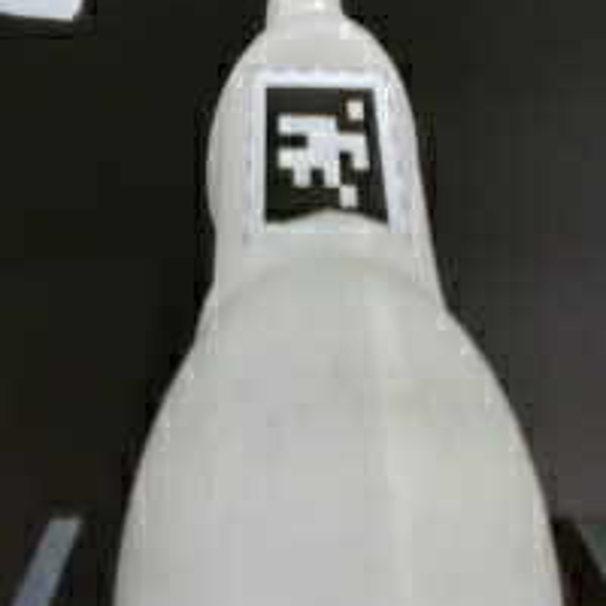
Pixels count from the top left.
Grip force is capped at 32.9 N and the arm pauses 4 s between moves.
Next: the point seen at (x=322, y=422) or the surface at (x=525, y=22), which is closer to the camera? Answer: the point seen at (x=322, y=422)
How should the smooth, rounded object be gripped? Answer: Grip it gently around its narrower part, keeping the fingers off anything stuck to its surface.
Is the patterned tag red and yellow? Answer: No, it's black and white.
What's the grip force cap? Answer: 32.9 N
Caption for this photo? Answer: Rounded white object with a square-patterned tag
